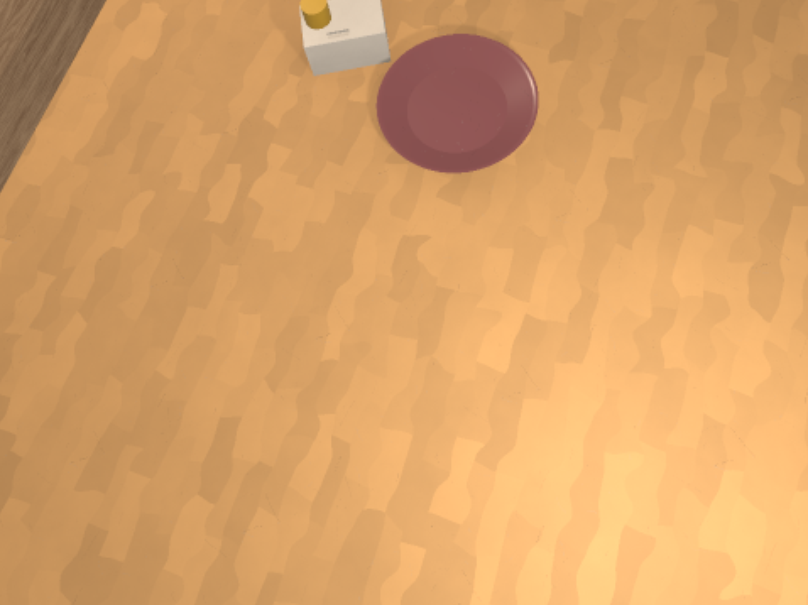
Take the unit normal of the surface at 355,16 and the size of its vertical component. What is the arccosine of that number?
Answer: 0 degrees
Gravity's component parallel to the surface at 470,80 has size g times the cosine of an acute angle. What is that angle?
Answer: 90 degrees
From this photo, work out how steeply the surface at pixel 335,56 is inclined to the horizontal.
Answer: 90 degrees
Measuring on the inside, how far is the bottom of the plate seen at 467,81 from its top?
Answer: 16 millimetres
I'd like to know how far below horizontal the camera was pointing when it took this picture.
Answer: 72 degrees
